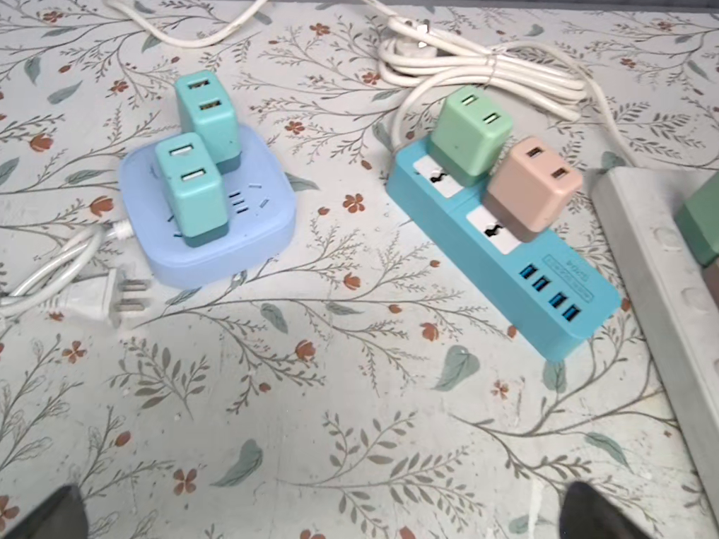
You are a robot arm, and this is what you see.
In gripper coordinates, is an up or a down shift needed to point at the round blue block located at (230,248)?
down

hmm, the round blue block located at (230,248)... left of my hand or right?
left

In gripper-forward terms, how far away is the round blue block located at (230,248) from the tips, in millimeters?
~185 mm

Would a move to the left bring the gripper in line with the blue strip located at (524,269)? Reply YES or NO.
NO

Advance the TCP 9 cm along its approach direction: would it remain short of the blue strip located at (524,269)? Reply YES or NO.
YES

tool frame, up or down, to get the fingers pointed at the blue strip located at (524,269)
down

